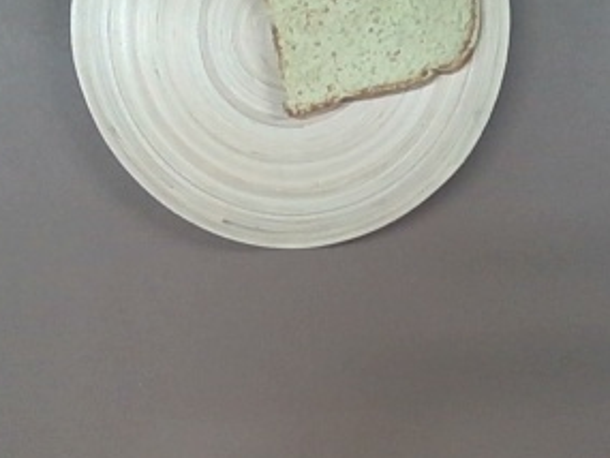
Range to the surface at x=210, y=399 in mm?
652 mm
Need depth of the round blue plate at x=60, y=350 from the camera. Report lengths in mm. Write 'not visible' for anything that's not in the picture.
not visible
Depth estimate for the toast at x=369, y=18, please. Report lengths in mm. Write 'not visible' for anything that's not in the picture.
593 mm
Tell me if the surface at x=43, y=358 is nearer to the camera than 1400 mm.
yes
